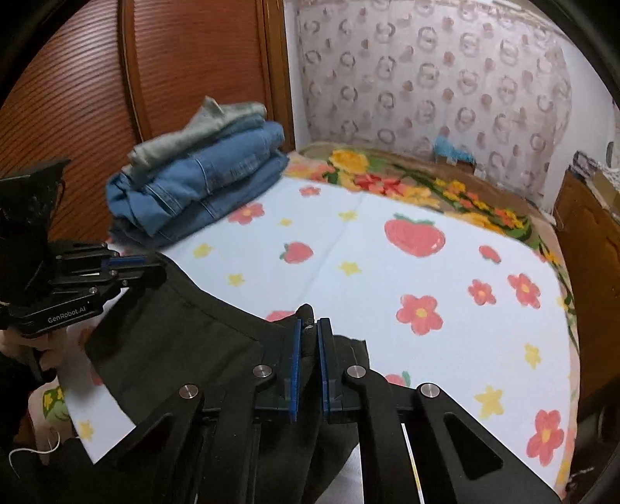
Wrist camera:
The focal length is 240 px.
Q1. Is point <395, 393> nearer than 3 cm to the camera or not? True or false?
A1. False.

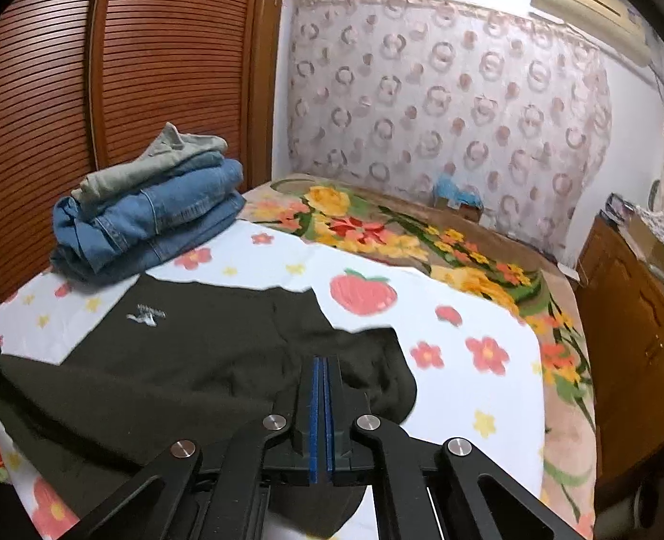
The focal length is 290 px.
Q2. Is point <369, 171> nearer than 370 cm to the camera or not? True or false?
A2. True.

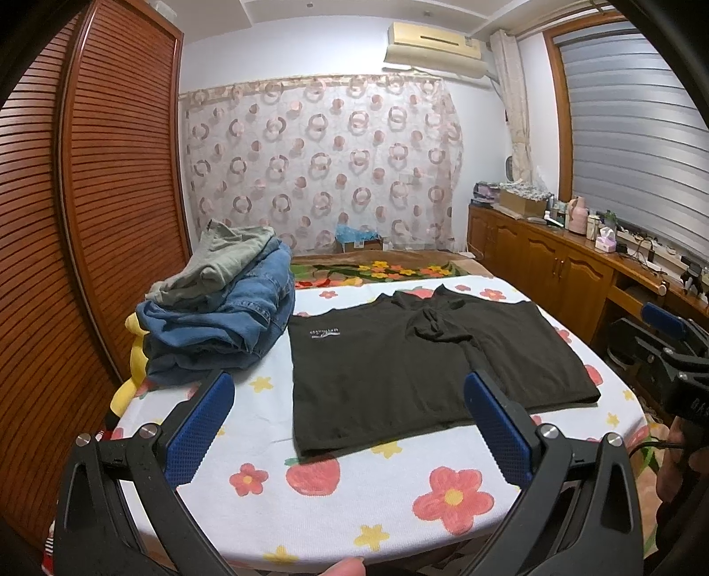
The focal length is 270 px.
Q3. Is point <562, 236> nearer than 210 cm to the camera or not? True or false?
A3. True.

